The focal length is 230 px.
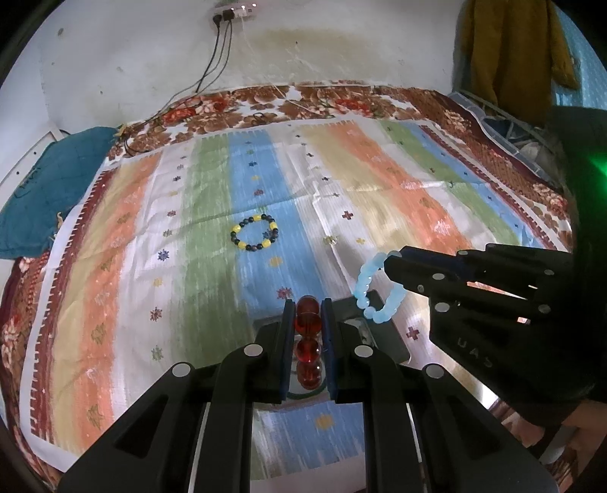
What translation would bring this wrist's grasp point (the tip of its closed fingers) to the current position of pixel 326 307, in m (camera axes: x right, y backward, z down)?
(0.010, 0.018, -0.006)

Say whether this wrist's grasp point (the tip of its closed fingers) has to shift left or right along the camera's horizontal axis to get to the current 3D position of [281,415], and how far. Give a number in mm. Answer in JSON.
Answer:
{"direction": "left", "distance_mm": 29}

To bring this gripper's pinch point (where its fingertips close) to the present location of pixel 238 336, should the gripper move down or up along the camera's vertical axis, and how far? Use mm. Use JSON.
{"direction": "down", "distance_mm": 73}

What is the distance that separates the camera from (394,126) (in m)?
0.72

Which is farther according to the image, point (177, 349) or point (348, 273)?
point (348, 273)

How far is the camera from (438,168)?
56.7 cm

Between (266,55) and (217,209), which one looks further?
(266,55)

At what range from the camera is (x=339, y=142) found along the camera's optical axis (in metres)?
0.61

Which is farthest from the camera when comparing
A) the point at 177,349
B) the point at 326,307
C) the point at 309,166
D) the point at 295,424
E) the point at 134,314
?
the point at 309,166

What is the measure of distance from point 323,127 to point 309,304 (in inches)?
27.67

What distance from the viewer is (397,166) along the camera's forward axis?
547 millimetres

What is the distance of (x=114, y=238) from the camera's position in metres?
0.36

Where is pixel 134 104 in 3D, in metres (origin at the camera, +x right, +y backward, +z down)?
(-0.738, -0.641, -0.622)

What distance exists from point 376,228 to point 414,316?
0.17 m

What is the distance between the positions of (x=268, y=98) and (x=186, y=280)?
79.7 cm

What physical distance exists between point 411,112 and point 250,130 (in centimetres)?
68.6

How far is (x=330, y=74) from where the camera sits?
821mm

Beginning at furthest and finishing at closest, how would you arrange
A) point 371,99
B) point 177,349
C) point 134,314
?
point 371,99, point 134,314, point 177,349

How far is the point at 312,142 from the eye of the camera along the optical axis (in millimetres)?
598

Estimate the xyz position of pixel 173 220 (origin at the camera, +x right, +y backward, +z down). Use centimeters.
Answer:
(-26.4, -40.2, -5.9)

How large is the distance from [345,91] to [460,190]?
2.174 feet

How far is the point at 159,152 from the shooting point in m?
0.59

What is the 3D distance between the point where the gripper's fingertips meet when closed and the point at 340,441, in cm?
18.1

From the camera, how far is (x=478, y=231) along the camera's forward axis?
15.97 inches

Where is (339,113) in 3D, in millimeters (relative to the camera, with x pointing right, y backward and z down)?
(117, -749, -502)

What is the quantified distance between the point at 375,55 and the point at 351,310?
1.12 meters
